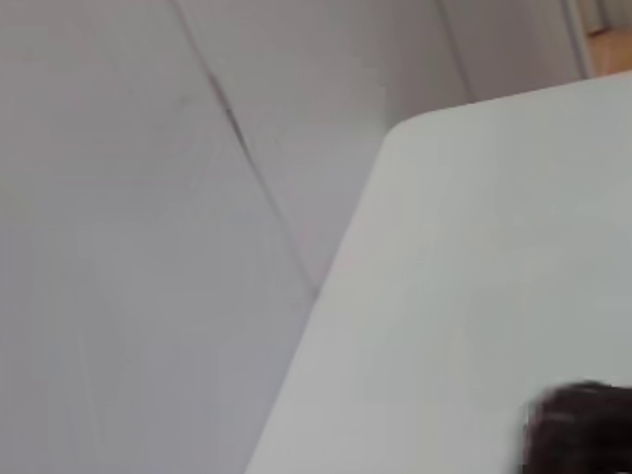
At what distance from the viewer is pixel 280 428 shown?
628 mm

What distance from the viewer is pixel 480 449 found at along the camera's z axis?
549 millimetres

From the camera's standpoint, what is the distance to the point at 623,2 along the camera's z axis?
2.451m

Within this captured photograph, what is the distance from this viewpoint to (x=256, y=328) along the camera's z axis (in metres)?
0.651

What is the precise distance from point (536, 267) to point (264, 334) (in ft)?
0.538

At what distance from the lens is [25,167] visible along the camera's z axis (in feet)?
1.634

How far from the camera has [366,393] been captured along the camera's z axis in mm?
624

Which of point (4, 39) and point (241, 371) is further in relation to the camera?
point (241, 371)

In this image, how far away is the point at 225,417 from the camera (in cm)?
60.6

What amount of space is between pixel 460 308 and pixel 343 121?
0.222 metres

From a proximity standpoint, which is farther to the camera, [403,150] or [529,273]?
[403,150]

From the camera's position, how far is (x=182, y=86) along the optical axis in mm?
626

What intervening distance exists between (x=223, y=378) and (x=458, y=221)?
20.4 cm

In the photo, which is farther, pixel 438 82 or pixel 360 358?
pixel 438 82

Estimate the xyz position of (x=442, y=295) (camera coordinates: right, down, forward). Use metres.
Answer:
(0.075, 0.035, 0.669)

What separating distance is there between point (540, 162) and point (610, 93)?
0.084 metres

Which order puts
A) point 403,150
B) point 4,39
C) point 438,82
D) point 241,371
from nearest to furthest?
point 4,39 → point 241,371 → point 403,150 → point 438,82

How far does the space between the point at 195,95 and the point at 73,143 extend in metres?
0.120

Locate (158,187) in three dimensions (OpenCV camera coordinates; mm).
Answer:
(-80, -25, 589)

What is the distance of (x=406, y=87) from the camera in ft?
3.146

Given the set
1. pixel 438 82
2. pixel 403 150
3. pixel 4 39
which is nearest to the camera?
pixel 4 39

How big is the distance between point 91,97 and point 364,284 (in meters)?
0.232

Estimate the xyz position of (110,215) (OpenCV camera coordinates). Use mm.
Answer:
(-97, -10, 546)
